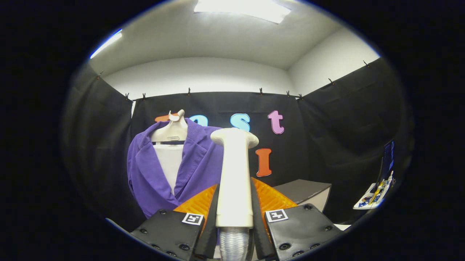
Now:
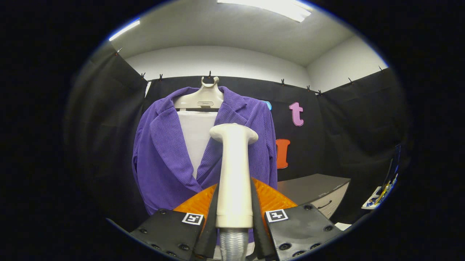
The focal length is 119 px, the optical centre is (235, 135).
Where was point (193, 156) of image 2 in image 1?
[170, 179]
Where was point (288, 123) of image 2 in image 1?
[268, 133]
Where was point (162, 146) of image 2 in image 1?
[147, 174]
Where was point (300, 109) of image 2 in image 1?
[280, 117]
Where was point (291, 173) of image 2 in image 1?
[274, 180]
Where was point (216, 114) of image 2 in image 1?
[182, 146]
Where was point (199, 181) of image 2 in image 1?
[177, 196]
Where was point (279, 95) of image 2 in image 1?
[257, 105]
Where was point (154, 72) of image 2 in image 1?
[137, 91]
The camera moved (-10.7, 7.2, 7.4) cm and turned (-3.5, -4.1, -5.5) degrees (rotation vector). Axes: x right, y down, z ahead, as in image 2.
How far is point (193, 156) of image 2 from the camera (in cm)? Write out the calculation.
Match in image 1: (170, 179)
Lens distortion: too large to triangulate
Estimated depth ≈ 28.3 cm
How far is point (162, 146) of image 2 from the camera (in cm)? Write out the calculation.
Match in image 1: (147, 174)
Lens distortion: too large to triangulate
Estimated depth ≈ 25.4 cm
